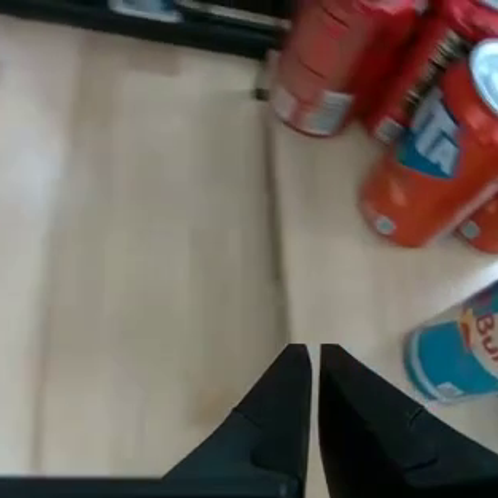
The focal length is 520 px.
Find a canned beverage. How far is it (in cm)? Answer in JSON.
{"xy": [492, 113], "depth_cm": 23.9}
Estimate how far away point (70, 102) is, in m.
0.370
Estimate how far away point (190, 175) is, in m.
0.374
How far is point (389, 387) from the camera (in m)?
0.083
